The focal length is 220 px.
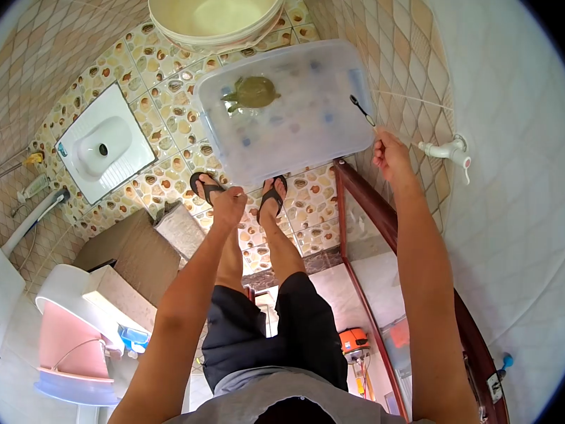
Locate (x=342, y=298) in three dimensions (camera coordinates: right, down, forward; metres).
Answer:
(0.450, 0.630, 1.486)

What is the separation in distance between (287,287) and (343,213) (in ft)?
1.62

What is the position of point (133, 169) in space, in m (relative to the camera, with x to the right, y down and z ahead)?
(-0.659, -0.198, 0.795)

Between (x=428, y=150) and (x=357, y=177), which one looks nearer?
(x=428, y=150)

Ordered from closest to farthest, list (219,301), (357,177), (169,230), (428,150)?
(428,150), (219,301), (357,177), (169,230)

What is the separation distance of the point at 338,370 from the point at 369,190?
1.708ft

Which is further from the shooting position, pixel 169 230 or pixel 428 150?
pixel 169 230

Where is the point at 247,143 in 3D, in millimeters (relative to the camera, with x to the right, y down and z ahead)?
(-133, -265, 805)

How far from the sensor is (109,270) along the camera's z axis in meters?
0.53

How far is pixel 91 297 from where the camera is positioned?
450 millimetres

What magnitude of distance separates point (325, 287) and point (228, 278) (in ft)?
2.80

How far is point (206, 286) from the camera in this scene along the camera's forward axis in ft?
1.18

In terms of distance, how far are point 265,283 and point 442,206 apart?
1080 millimetres

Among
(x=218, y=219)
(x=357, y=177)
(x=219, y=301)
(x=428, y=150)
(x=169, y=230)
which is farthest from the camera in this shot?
(x=169, y=230)

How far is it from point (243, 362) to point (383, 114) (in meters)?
0.77

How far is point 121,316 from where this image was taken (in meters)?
0.53

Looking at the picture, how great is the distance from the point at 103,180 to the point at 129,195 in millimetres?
172

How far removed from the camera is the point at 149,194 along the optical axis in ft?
2.85

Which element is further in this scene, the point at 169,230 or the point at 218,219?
the point at 169,230

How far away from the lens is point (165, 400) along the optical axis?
16.9cm

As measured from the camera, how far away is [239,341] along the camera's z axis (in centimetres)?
49.2

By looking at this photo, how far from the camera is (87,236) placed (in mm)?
910

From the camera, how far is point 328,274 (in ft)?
4.16
